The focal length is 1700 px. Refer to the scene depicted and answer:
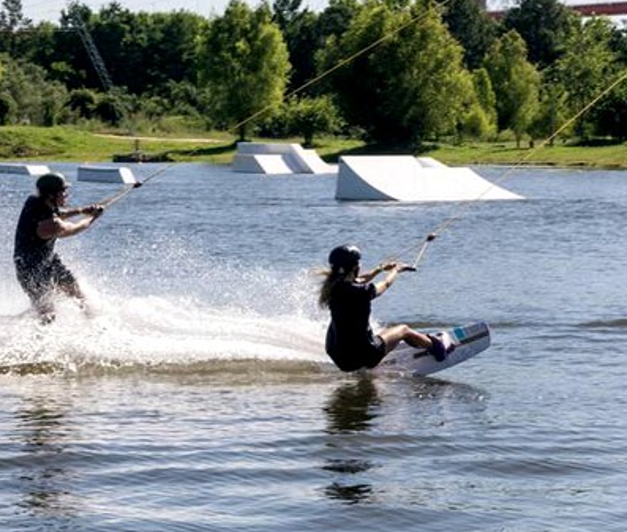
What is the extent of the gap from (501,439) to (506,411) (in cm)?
153

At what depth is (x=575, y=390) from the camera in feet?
52.6

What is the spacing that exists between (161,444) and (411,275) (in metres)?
17.8

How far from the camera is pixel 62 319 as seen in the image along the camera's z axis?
56.8 feet

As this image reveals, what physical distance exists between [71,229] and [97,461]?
4873 mm

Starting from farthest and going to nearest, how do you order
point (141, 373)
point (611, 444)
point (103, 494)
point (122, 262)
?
point (122, 262) → point (141, 373) → point (611, 444) → point (103, 494)

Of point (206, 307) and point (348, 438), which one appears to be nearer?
point (348, 438)

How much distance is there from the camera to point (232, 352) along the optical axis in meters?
17.6

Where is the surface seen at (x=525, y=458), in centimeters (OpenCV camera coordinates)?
(153, 140, 1238)

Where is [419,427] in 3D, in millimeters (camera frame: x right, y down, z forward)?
(854, 1300, 13754)

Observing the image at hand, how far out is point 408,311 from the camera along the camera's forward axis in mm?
23997

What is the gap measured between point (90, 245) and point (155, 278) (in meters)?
10.7

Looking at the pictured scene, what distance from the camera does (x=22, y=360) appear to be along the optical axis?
56.2ft

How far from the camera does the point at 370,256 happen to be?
3509 cm

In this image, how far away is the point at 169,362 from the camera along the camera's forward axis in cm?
1728

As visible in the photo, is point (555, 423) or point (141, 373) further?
point (141, 373)

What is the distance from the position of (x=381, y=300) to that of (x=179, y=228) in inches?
806

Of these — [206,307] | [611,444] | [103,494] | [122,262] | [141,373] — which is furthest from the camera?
[122,262]

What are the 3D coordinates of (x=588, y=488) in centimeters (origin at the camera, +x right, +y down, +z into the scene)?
(181, 147, 1126)

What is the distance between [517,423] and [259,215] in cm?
3611

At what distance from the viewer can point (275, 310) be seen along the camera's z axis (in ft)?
73.5

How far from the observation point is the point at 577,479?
11.6m

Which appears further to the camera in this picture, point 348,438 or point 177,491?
point 348,438
